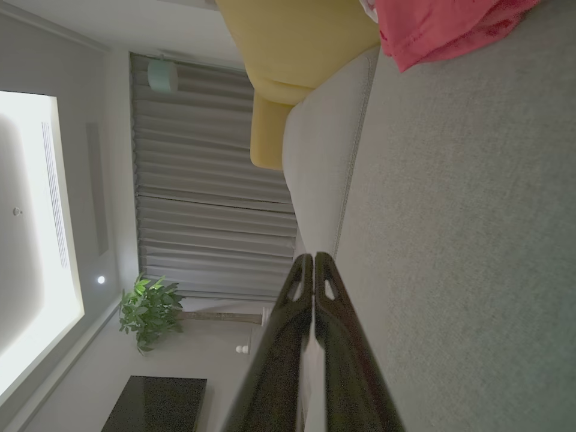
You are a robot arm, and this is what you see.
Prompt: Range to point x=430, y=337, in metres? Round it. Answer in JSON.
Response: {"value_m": 0.17}

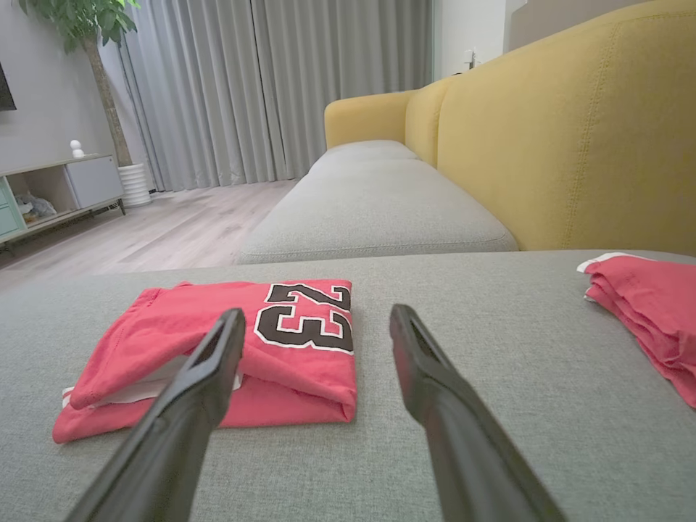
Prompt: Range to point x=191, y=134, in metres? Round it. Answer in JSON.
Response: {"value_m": 3.64}

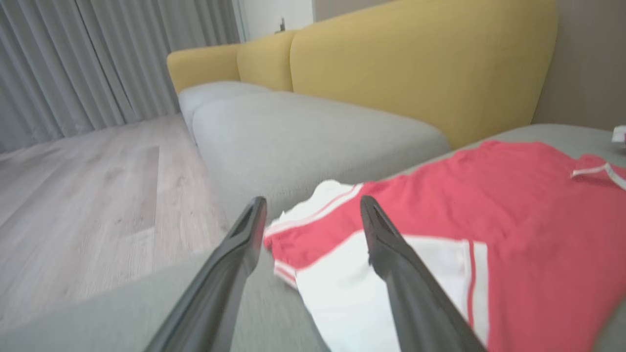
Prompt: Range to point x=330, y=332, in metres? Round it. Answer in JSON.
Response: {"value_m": 0.16}

